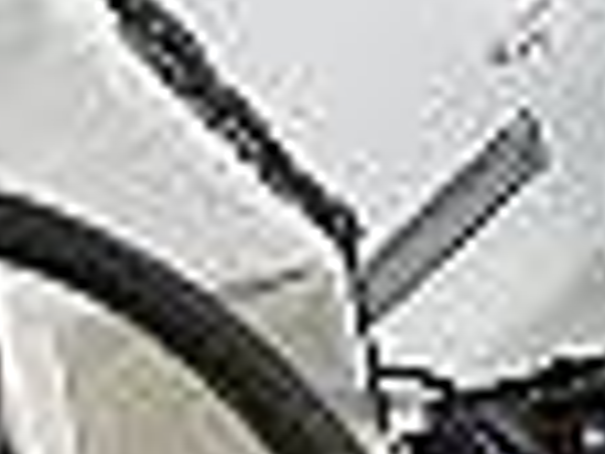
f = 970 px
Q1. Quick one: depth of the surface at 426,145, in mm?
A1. 1593 mm

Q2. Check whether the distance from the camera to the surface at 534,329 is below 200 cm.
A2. no

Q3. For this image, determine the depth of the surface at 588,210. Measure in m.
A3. 3.014 m

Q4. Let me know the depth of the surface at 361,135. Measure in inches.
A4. 53.9 in

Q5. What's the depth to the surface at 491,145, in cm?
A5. 183.6 cm

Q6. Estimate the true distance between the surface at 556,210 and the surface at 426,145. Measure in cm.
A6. 119.5 cm

